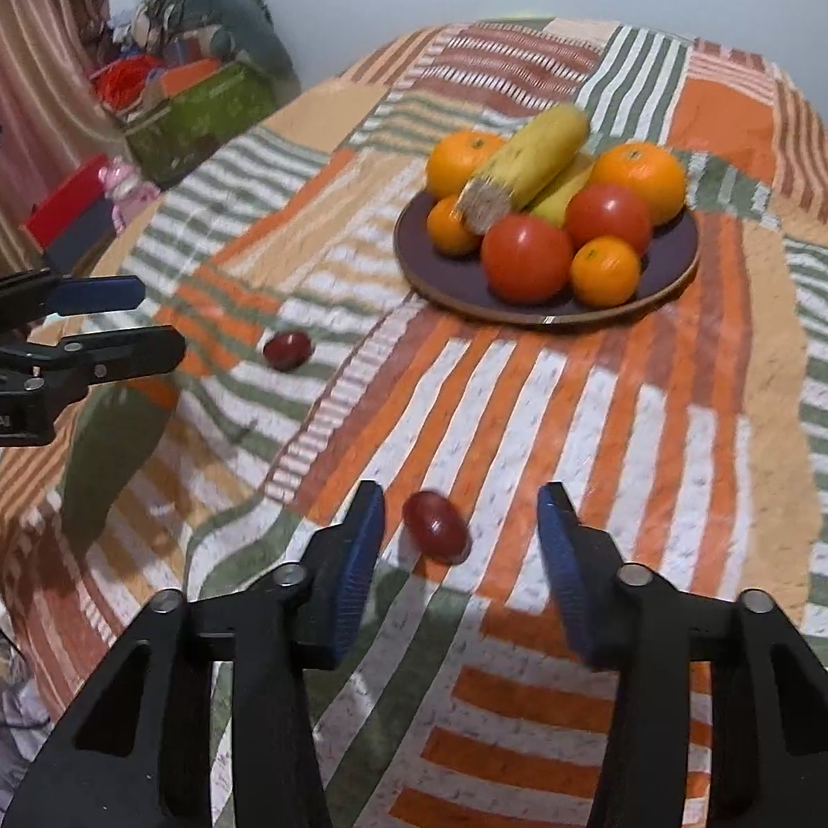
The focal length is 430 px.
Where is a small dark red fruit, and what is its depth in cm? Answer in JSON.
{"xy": [441, 533], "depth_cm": 13.9}
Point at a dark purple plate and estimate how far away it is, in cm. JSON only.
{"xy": [456, 283], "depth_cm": 22.9}
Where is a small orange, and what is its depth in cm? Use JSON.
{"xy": [606, 271], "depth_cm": 18.2}
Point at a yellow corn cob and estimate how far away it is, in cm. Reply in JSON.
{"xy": [521, 168], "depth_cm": 20.2}
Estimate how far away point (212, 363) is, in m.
0.224
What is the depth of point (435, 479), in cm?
16.4
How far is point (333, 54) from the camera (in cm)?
109.6
